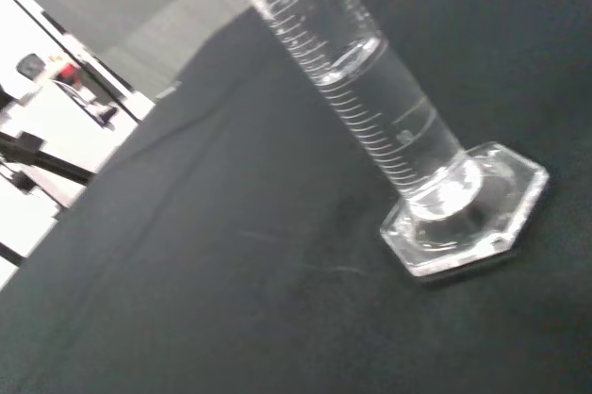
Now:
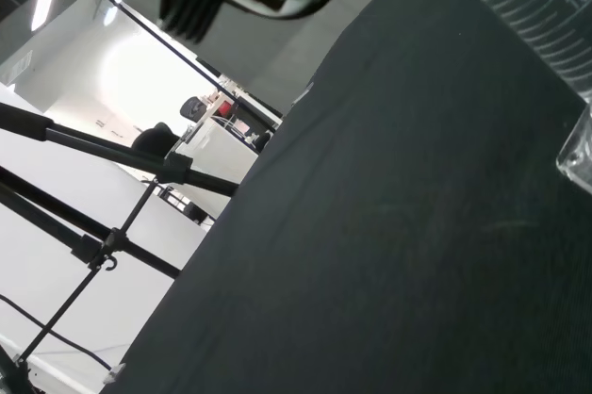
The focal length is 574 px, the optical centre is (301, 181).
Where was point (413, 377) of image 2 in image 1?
[263, 385]
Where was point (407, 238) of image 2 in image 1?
[266, 266]
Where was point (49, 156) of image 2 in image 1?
out of view
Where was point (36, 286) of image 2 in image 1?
out of view
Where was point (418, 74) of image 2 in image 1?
[283, 111]
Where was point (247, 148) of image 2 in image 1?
[92, 120]
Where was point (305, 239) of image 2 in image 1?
[171, 250]
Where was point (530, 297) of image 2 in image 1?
[353, 330]
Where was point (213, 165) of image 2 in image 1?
[52, 134]
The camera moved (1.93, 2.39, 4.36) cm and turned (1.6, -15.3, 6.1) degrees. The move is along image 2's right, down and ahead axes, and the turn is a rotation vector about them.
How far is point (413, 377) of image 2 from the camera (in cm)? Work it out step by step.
In image 1: (263, 385)
Lens distortion: small
Corrected for the turn = (263, 385) rotated by (-1.6, 15.3, -6.1) degrees = (442, 403)
Parallax in x = 442 - 413 = 29 px
Pixels from centre = 442 - 301 = 141 px
Depth = (focal length * move right - pixels from centre * move ahead) / parallax = (574 * 1.93 - 141 * 4.36) / 29 = (1107.82 - 614.76) / 29 = 493.06 / 29 = 17.0 cm
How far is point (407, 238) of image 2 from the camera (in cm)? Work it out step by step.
In image 1: (266, 266)
Lens distortion: small
Corrected for the turn = (266, 266) rotated by (-1.6, 15.3, -6.1) degrees = (431, 280)
Parallax in y = 280 - 238 = 42 px
Pixels from centre = 280 - 181 = 99 px
Depth = (focal length * move down - pixels from centre * move ahead) / parallax = (574 * 2.39 - 99 * 4.36) / 42 = (1371.86 - 431.64) / 42 = 940.22 / 42 = 22.4 cm
